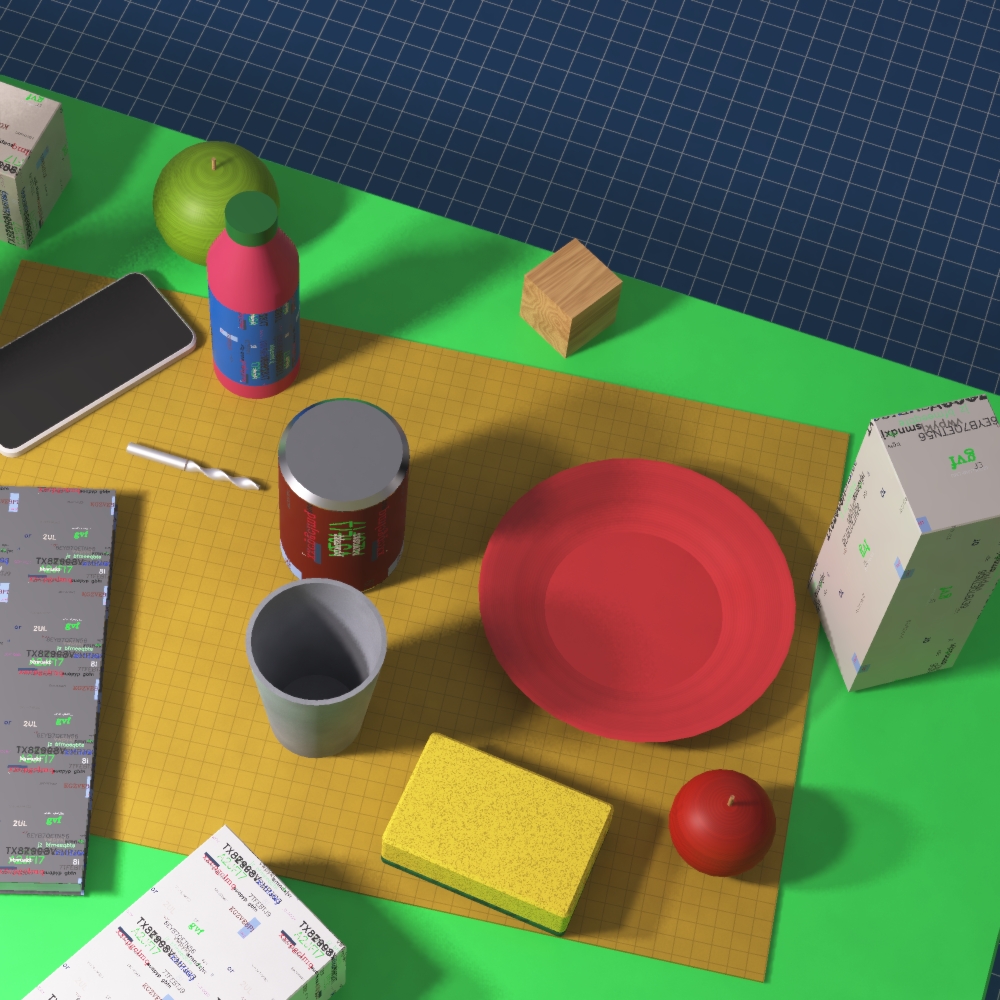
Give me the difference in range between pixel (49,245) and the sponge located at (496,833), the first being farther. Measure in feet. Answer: 0.7 ft
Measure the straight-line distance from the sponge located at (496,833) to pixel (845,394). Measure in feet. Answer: 1.3 ft
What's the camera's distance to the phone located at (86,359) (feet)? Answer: 4.9 ft
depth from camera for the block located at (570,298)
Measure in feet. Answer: 4.9 ft
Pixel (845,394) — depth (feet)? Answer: 5.0 ft
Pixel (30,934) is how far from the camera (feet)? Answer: 4.3 ft
